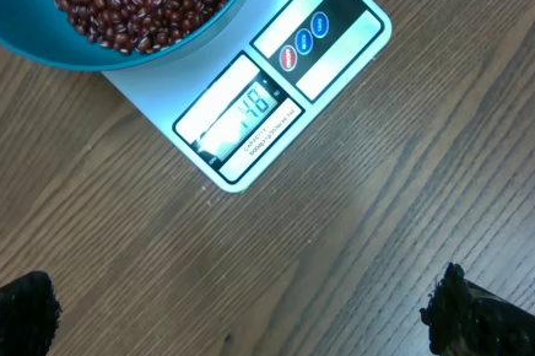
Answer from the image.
Any idea how wide the display at (254, 104) is? Report lengths in millimetres.
Approximately 20 millimetres.
i need the depth for the display at (254, 104)
Report lengths in millimetres.
Approximately 254 millimetres.
how long is the display at (254, 104)
Report lengths in millimetres.
Approximately 53 millimetres.
